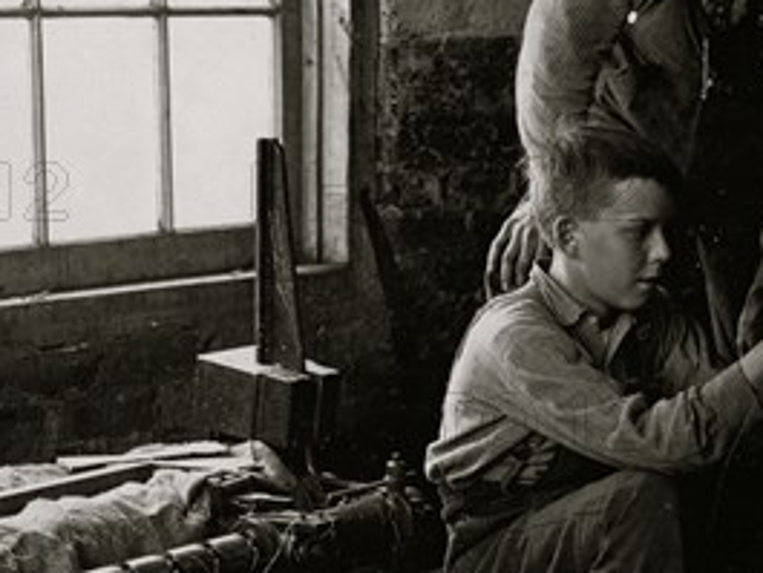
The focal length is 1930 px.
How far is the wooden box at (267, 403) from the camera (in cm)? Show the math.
Endpoints: (194, 385), (337, 410)
True size ≈ 30.1 cm
Size in pixels = √((337 − 194)² + (410 − 385)²) = 145 px
Depth = focal length × true size ÷ size in pixels = 1930 × 30.1 ÷ 145 = 400.6 cm
